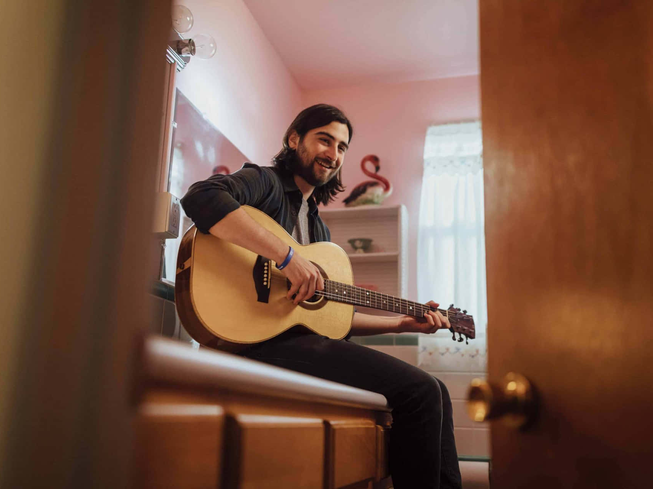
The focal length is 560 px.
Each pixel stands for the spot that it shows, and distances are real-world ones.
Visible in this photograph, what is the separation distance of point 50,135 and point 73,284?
96 mm

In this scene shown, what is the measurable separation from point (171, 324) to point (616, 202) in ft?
4.90

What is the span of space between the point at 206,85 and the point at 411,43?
1.51 metres

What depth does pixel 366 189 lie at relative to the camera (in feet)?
11.8

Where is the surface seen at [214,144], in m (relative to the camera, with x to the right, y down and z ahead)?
(-0.54, -0.49, 2.75)

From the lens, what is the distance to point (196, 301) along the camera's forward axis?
136 cm

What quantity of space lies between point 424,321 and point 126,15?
1.82 metres

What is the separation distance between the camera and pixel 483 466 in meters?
2.13

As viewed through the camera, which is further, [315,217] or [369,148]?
[369,148]

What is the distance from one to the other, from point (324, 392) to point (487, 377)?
0.46 meters

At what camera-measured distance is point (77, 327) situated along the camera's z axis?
0.31 meters

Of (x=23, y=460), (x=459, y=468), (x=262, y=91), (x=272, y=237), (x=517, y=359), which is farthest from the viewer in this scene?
(x=262, y=91)

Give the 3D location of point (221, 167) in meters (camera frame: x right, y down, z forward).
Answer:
(-0.53, -0.38, 2.83)

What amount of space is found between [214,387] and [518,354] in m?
0.35

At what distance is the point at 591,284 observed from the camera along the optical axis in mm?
601

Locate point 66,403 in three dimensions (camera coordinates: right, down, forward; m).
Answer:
(-0.14, 0.08, 0.30)

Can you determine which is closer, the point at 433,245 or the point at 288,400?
the point at 288,400

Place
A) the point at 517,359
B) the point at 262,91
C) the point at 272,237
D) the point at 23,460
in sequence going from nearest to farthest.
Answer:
the point at 23,460 → the point at 517,359 → the point at 272,237 → the point at 262,91

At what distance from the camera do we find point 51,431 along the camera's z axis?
11.6 inches

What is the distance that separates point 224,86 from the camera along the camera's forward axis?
2908 millimetres

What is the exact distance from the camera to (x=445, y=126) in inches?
146

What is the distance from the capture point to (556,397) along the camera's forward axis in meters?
0.59
